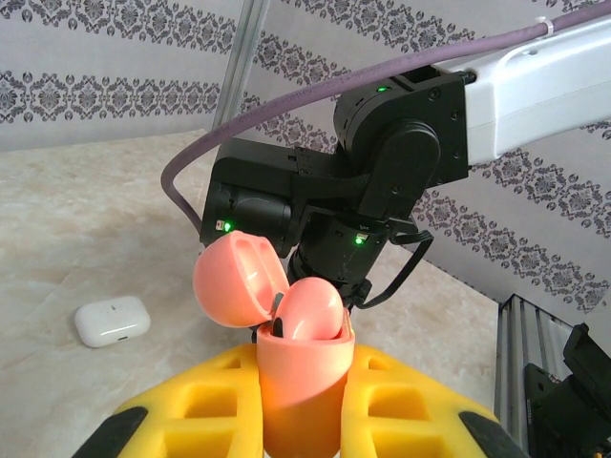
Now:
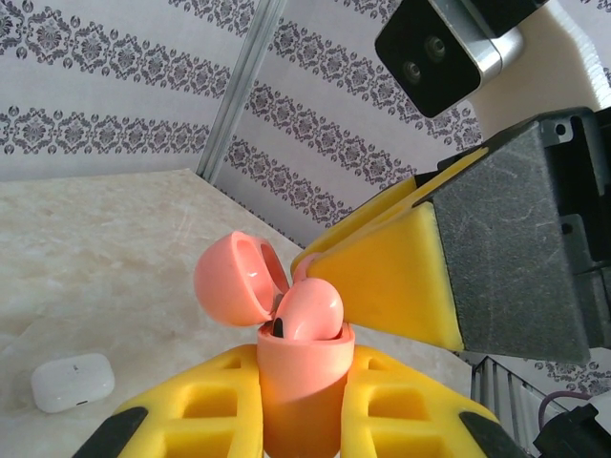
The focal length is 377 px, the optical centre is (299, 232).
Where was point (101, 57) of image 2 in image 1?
[105, 16]
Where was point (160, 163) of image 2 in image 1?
[175, 125]
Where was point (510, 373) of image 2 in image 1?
[538, 309]
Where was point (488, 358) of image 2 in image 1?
[515, 295]
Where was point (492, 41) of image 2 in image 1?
out of view
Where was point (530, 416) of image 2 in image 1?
[559, 348]
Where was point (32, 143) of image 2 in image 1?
[49, 110]
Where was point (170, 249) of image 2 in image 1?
[191, 204]
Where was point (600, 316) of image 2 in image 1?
moved
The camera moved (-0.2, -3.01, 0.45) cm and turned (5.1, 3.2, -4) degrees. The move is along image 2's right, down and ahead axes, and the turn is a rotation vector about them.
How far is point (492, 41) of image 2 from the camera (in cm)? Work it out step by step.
Match in image 1: out of view, so can't triangulate
Depth ≈ 12.2 cm
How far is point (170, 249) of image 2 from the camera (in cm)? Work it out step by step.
Match in image 1: (191, 204)
Lens distortion: small
Corrected for the turn = (191, 204) rotated by (-5.1, -3.2, 4) degrees = (169, 229)
Parallax in y = 229 - 249 = -20 px
Pixels from centre = 229 - 232 = -3 px
Depth = (focal length * move down - pixels from centre * move ahead) / parallax = (377 * (-3.01) - (-3) * 0.45) / (-20) = (-1134.77 - (-1.35)) / (-20) = -1133.42 / (-20) = 56.7 cm
